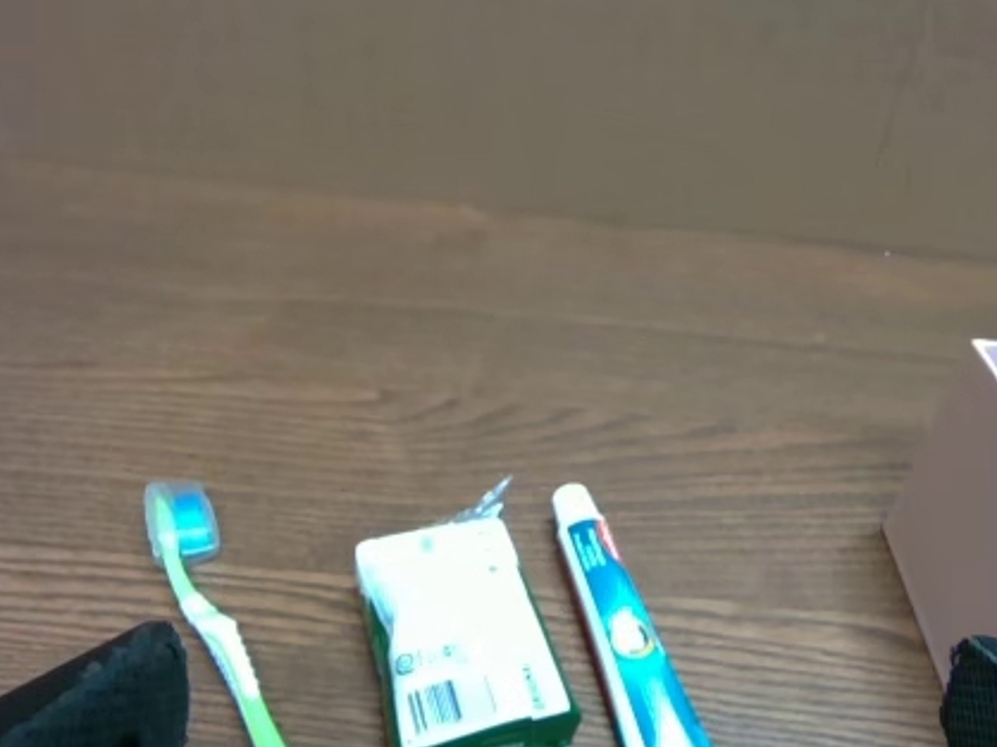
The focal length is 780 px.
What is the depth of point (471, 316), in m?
0.467
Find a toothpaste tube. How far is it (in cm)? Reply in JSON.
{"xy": [657, 707], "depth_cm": 25.2}
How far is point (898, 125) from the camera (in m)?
0.557
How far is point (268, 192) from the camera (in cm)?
58.0
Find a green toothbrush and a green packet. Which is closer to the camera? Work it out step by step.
Green toothbrush: at (180, 516), depth ≈ 30.0 cm
Green packet: at (482, 712), depth ≈ 22.9 cm
Depths: 22.9 < 30.0
Answer: green packet
